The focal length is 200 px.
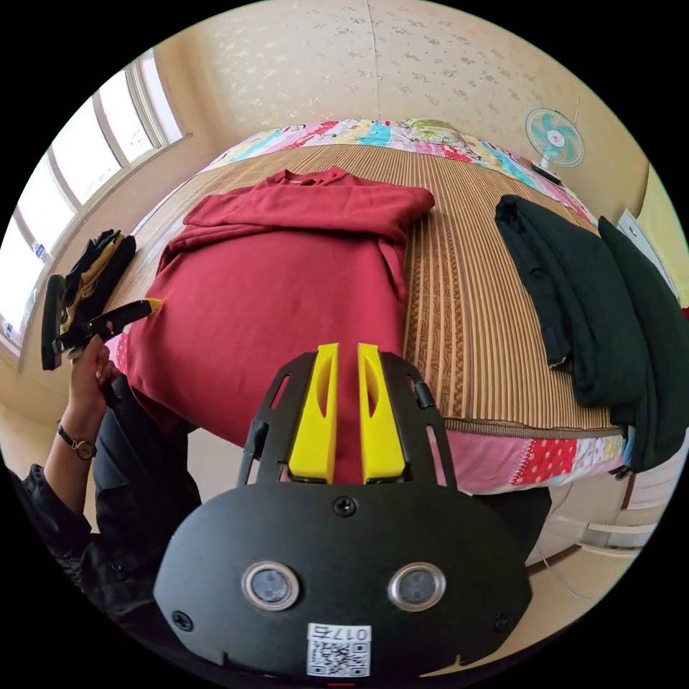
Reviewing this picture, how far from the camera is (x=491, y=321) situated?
0.843ft

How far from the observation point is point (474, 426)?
0.203 metres

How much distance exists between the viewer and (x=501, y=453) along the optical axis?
0.623ft

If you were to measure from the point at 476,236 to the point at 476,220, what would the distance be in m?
0.077

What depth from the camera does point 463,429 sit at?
205 millimetres

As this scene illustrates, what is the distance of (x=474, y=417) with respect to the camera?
20.9 cm

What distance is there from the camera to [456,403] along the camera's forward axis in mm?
218

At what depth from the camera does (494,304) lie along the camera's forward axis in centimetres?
26.7

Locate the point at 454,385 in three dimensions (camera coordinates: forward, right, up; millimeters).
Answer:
(227, 141, -44)

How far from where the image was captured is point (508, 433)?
0.192 m

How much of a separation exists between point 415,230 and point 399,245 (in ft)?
0.355

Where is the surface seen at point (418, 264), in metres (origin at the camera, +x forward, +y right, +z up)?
(0.307, 0.129, 0.147)

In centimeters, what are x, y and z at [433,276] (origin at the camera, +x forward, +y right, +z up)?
(29.5, 14.9, 12.2)

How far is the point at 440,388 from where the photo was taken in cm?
22.8

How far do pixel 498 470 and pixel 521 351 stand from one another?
0.178 meters
